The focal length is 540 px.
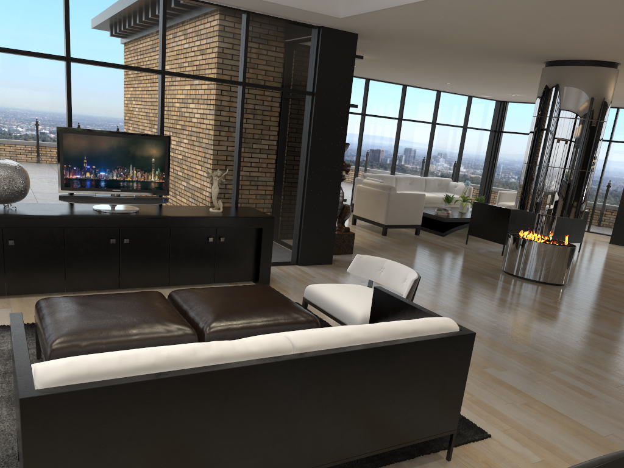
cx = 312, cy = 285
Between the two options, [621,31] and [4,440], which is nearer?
[4,440]

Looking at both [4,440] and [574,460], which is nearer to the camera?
[4,440]

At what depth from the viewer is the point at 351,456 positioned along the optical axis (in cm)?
252

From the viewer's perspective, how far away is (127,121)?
5305 millimetres

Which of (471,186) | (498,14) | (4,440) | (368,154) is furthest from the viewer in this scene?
(471,186)

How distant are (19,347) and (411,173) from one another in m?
11.2

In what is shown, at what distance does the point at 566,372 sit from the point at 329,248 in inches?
131

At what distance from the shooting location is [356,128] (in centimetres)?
1125

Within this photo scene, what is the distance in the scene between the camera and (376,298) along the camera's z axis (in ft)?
10.9

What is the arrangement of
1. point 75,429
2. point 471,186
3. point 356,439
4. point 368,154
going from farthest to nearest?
point 471,186
point 368,154
point 356,439
point 75,429

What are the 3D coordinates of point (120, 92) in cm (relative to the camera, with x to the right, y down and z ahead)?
(-185, -187, 520)

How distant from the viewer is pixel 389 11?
4914mm

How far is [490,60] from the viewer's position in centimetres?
709

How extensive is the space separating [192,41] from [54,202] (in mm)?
2089

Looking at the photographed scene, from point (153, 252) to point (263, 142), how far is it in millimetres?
1887

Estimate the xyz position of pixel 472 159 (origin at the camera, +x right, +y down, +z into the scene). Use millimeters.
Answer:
(3925, -3070, 13150)

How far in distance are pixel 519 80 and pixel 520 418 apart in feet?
23.5

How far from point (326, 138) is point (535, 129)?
2739 millimetres

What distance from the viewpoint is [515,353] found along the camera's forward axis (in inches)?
179

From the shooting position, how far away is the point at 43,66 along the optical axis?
4.82 meters

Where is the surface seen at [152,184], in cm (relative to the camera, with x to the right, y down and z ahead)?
(-152, -96, 513)

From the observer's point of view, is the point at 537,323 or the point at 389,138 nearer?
the point at 537,323

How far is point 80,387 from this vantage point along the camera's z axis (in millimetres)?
1796
